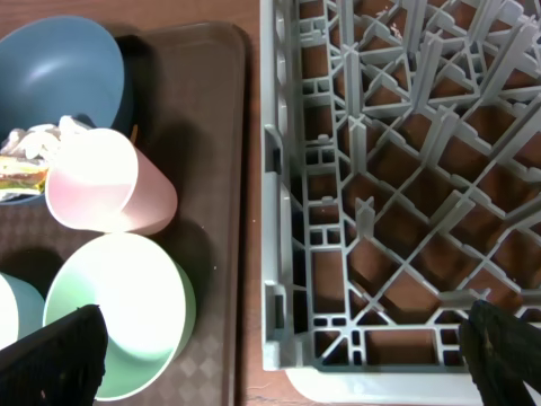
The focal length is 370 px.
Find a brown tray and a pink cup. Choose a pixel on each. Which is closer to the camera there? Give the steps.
Brown tray: pixel (185, 60), depth ≈ 38.1 cm
Pink cup: pixel (109, 192), depth ≈ 29.8 cm
Comparison: 29.8 < 38.1
Closer to the camera: pink cup
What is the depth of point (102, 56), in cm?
37.5
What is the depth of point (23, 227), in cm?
36.8
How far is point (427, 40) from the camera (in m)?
0.229
